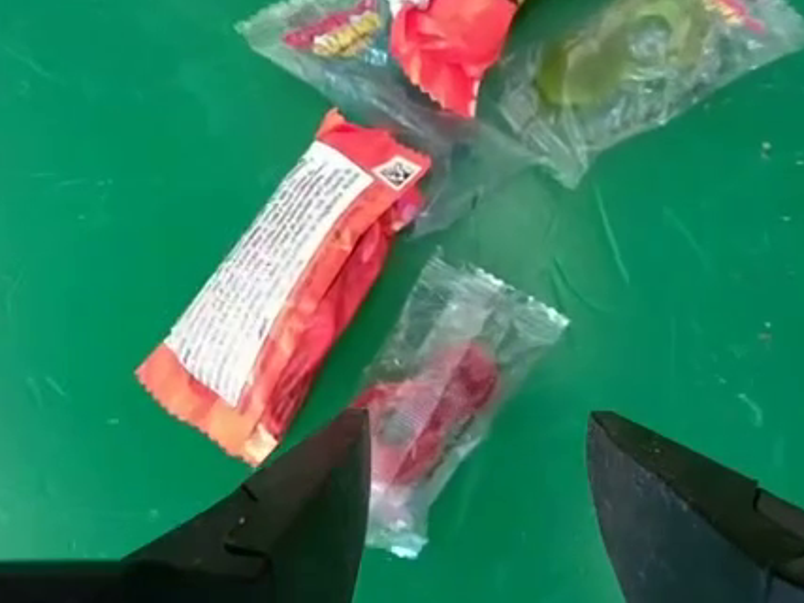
The orange candy wrapper located at (x=226, y=374) lies roughly 7.2 centimetres from the fingertips.
